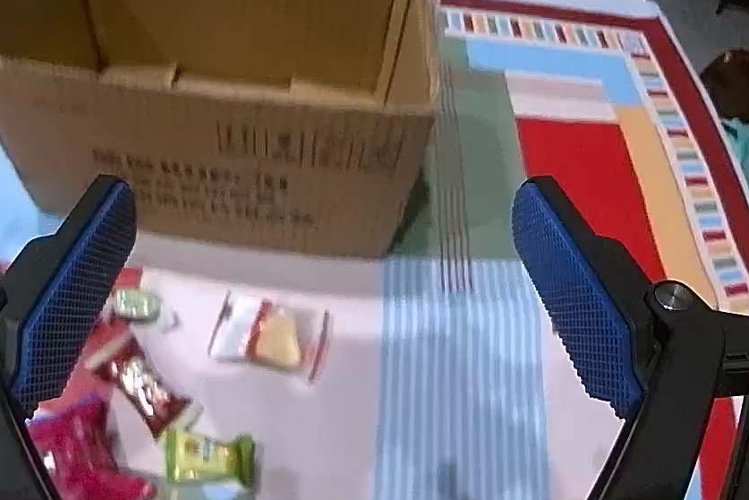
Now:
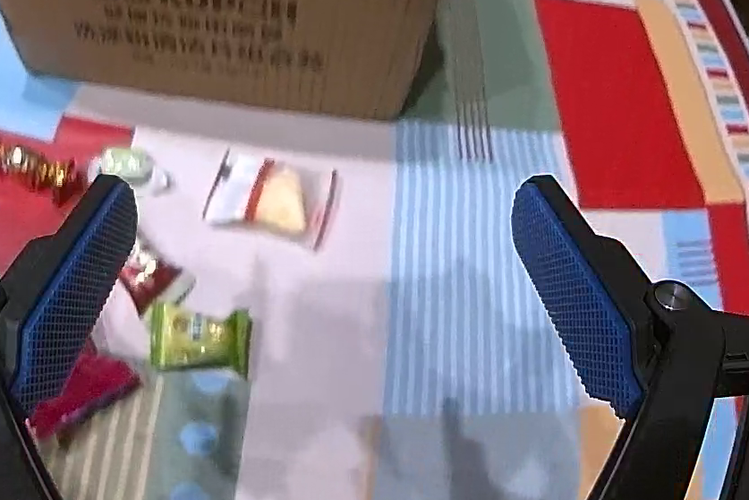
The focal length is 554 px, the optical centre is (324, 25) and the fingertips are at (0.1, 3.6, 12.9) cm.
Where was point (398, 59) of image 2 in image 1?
[383, 215]
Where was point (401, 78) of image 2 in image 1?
[386, 227]
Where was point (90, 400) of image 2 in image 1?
out of view
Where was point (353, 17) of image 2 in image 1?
[340, 188]
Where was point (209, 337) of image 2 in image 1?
[218, 458]
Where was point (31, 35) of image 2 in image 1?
[41, 183]
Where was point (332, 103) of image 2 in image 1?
[324, 246]
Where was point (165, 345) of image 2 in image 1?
[178, 464]
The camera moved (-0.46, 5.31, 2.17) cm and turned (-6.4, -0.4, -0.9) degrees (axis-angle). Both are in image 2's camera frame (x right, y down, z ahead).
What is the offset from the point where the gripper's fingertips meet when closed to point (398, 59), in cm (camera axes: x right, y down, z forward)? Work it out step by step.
Same point in image 1: (383, 215)
Lens distortion: too large to triangulate
Depth ≈ 26.4 cm
Right of the camera = (x - centre x) · depth / focal length = (398 - 324) · 26.4 / 554 = 3.5 cm
Down from the camera = (y - centre y) · depth / focal length = (59 - 25) · 26.4 / 554 = 1.6 cm
Offset = (right, down, depth) - fingertips = (3.5, 1.6, 26.4) - (0.1, 3.6, 12.9) = (3.4, -2.0, 13.5) cm
Would closing now pinch that exact spot? no
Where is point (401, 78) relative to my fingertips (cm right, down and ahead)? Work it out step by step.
Same point in image 1: (386, 227)
Lens distortion: too large to triangulate
Depth ≈ 27.6 cm
Right of the camera = (x - centre x) · depth / focal length = (401 - 324) · 27.6 / 554 = 3.8 cm
Down from the camera = (y - centre y) · depth / focal length = (78 - 25) · 27.6 / 554 = 2.6 cm
Offset = (right, down, depth) - fingertips = (3.8, 2.6, 27.6) - (0.1, 3.6, 12.9) = (3.7, -1.0, 14.7) cm
Would closing now pinch that exact spot? no
